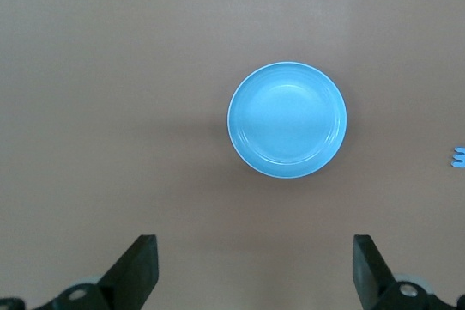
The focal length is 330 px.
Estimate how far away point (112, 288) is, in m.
0.113
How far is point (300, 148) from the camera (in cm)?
57.5
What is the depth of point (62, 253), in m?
0.609
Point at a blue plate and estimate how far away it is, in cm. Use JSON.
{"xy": [286, 117], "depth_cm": 56.7}
